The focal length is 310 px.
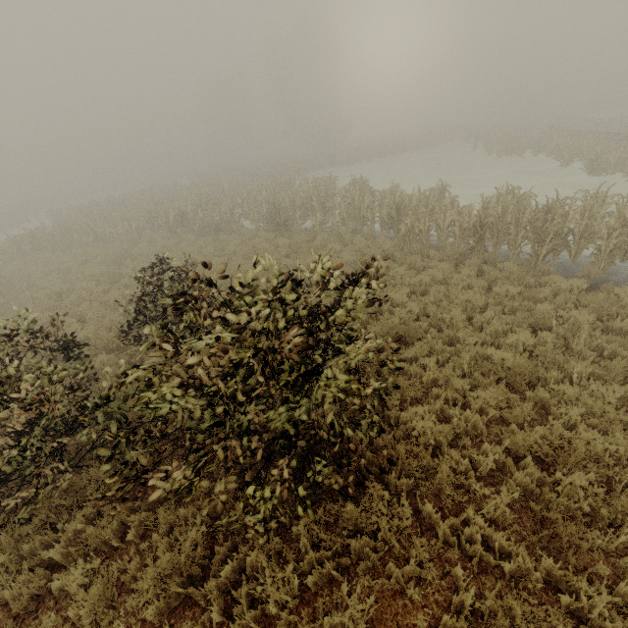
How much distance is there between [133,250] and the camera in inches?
695

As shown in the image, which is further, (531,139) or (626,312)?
(531,139)

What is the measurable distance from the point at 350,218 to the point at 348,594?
15.8 meters

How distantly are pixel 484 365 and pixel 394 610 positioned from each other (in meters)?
4.21

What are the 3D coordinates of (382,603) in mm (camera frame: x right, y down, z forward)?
(809, 3438, 3723)

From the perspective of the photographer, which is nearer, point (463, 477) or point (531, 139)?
point (463, 477)

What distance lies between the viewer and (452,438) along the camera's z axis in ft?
17.8

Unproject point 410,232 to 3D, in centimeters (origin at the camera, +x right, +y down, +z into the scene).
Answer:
(352, -298, 1143)

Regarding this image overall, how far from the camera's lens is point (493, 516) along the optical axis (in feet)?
13.9

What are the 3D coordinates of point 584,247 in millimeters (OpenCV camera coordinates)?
(8293, -2032, 9633)

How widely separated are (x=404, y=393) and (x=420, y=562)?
2703 mm

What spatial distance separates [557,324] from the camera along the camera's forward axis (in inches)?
272

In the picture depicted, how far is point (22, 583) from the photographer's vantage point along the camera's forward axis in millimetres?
4230

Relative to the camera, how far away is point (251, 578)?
410 cm

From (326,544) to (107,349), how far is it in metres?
8.47

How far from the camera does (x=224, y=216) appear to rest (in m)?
19.1

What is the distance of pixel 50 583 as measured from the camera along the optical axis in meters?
4.21

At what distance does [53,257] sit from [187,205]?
896 cm

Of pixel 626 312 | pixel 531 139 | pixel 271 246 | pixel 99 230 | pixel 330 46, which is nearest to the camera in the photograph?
pixel 626 312

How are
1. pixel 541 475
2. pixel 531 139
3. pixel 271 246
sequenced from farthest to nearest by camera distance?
pixel 531 139
pixel 271 246
pixel 541 475

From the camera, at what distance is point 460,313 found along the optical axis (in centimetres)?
758

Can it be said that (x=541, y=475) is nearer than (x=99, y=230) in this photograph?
Yes
